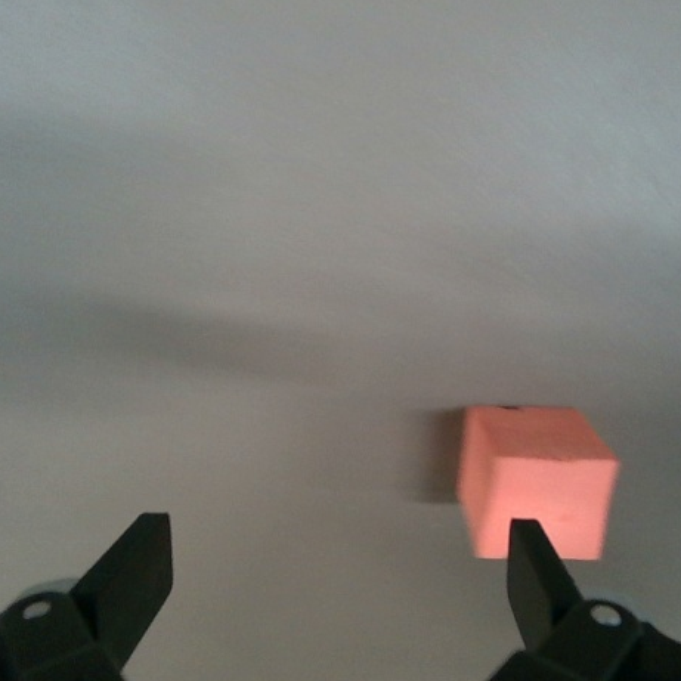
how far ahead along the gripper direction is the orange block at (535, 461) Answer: 94 millimetres more.
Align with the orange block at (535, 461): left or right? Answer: Right, I think.
